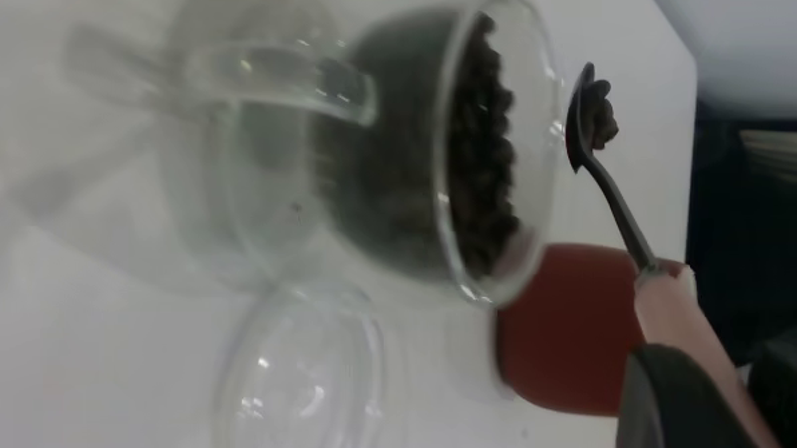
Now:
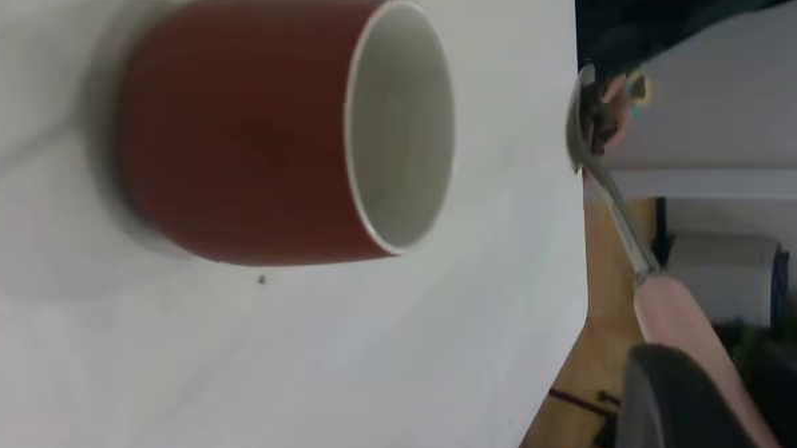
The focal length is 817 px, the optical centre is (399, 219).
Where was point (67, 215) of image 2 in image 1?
[470, 355]
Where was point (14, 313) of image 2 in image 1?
[445, 403]
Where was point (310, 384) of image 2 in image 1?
out of view
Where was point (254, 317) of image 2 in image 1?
out of view
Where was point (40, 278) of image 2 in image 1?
[456, 387]
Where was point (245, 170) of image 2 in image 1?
[601, 346]
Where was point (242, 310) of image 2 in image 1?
out of view
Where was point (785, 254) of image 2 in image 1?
out of view
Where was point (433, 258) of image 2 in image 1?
out of view
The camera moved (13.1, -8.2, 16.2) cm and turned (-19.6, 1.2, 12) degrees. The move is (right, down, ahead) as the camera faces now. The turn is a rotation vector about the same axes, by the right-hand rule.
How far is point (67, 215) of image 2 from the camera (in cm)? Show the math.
Match in image 1: (470, 355)
Lens distortion: small
Without the rotation = (470, 355) rotated by (19.6, -1.2, -12) degrees = (450, 59)
Disparity in x = 450 - 67 = 383 px
Pixels from centre = 450 - 399 = 51 px
Depth = (focal length * move right - pixels from centre * move ahead) / disparity = (817 * 13.1 - 51 * 16.2) / 383 = (10702.7 - 826.2) / 383 = 9876.5 / 383 = 25.8 cm
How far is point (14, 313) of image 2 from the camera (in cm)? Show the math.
Match in image 1: (445, 403)
Lens distortion: small
Without the rotation = (445, 403) rotated by (19.6, -1.2, -12) degrees = (435, 110)
Disparity in x = 435 - 14 = 421 px
Pixels from centre = 435 - 399 = 36 px
Depth = (focal length * move right - pixels from centre * move ahead) / disparity = (817 * 13.1 - 36 * 16.2) / 421 = (10702.7 - 583.2) / 421 = 10119.5 / 421 = 24.0 cm
